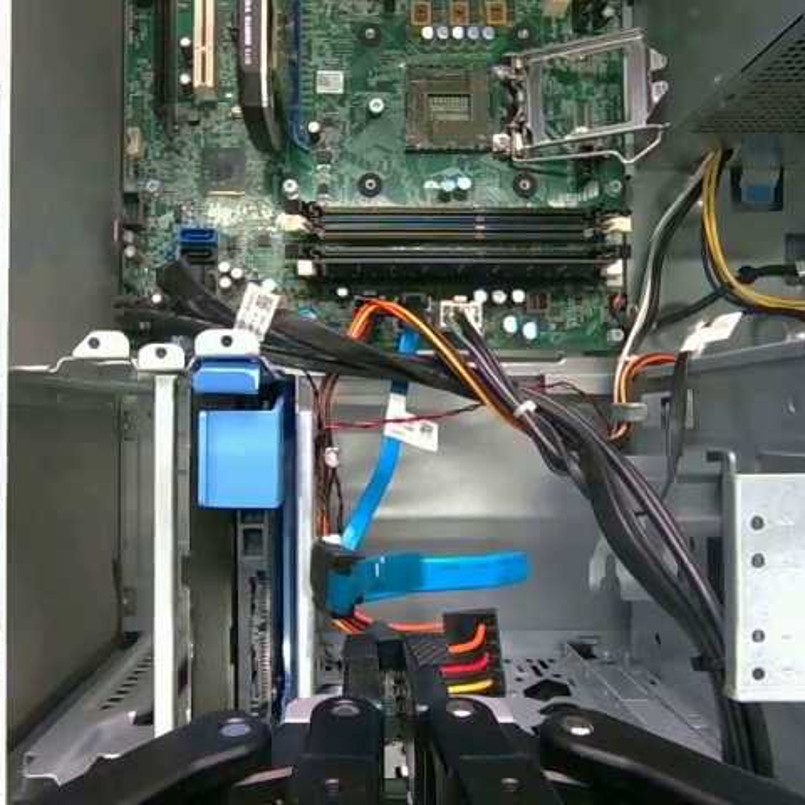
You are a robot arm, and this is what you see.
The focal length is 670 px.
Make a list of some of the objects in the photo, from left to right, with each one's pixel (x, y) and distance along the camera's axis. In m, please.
1. silver metal bracket: [103, 723]; 0.213 m
2. silver metal bracket: [213, 342]; 0.180 m
3. blue plastic latch: [218, 376]; 0.176 m
4. blue plastic latch: [240, 462]; 0.181 m
5. blue plastic latch: [374, 579]; 0.216 m
6. green motherboard: [384, 176]; 0.325 m
7. silver metal bracket: [527, 138]; 0.321 m
8. blue plastic latch: [758, 186]; 0.335 m

